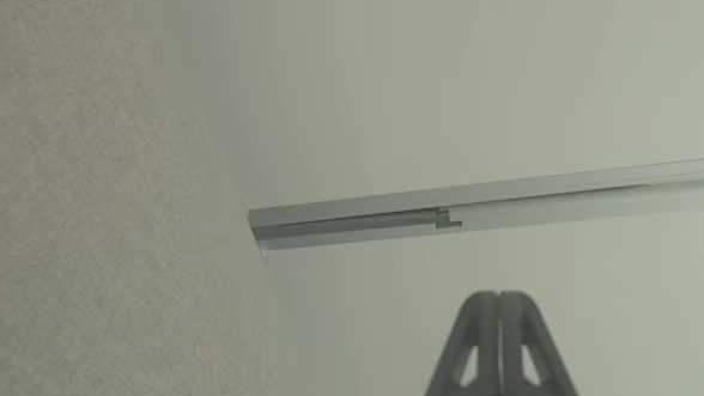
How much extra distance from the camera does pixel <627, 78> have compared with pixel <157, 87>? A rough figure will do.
274 millimetres.

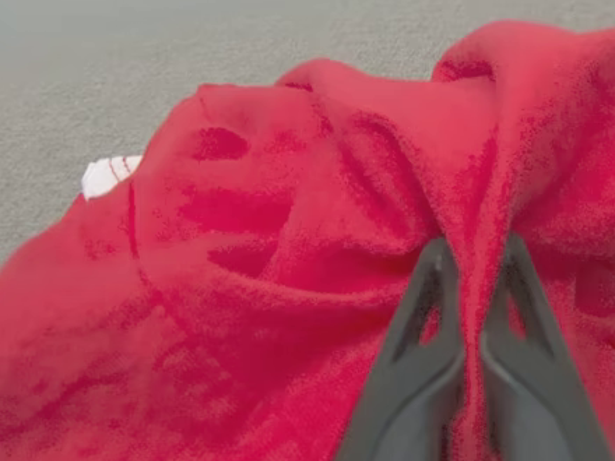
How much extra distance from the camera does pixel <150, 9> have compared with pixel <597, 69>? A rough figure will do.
650 millimetres.

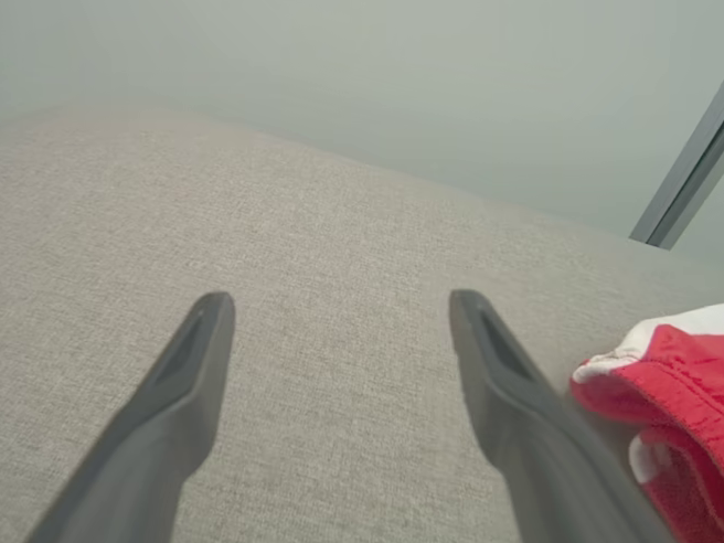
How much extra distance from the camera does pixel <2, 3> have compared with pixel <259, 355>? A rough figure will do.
440 millimetres.

